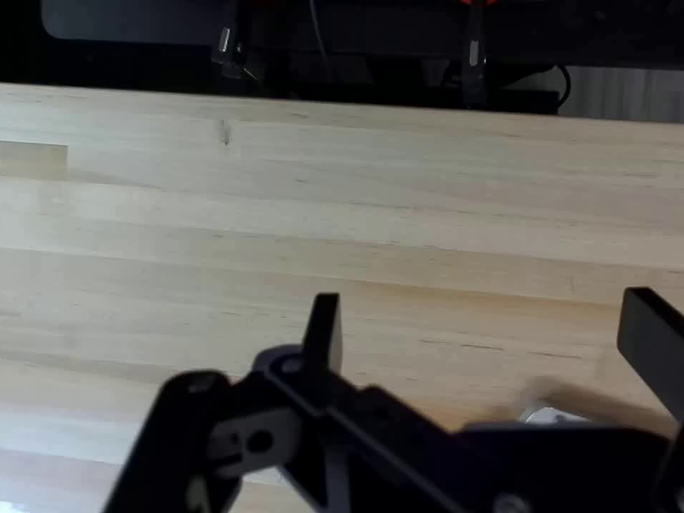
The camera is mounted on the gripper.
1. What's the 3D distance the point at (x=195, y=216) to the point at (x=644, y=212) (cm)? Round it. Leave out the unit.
40
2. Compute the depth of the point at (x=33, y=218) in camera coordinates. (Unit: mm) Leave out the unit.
536
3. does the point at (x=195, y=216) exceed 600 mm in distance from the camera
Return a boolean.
false
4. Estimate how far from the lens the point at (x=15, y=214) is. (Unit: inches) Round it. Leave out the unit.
21
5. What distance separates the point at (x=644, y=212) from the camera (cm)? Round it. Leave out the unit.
42
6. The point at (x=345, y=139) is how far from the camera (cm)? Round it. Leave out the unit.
47
